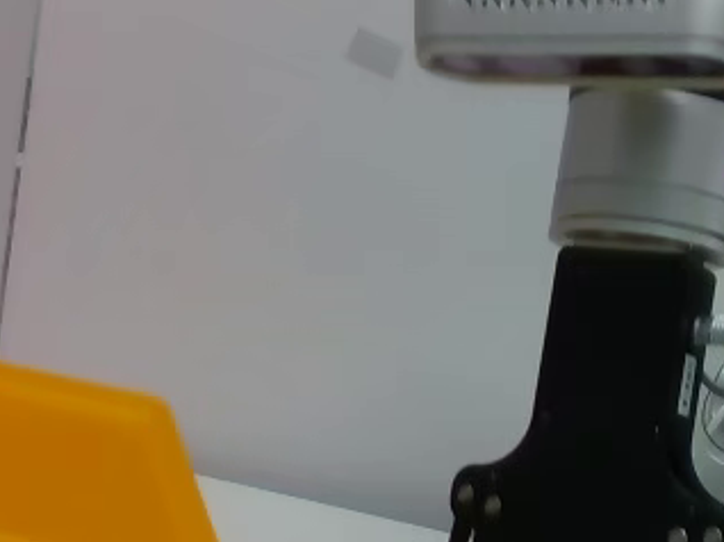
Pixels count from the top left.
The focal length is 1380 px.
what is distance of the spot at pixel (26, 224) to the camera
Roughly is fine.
85cm.
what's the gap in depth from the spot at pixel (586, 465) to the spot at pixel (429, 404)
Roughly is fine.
38cm.
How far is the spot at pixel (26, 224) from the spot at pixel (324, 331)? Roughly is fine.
19cm.
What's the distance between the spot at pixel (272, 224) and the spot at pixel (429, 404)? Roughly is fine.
14cm.
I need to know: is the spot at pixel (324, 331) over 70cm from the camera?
Yep.
